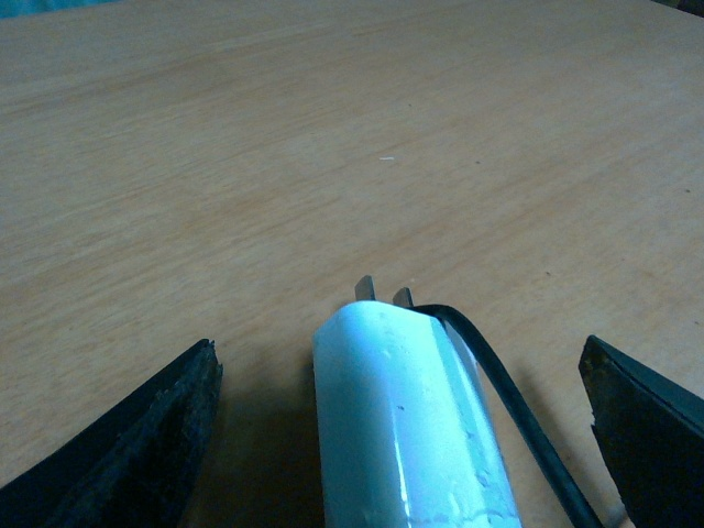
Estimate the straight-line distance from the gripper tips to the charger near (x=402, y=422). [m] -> Looks like 0.022 m.
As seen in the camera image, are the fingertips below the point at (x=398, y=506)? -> No.
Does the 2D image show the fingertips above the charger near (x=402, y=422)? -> Yes.
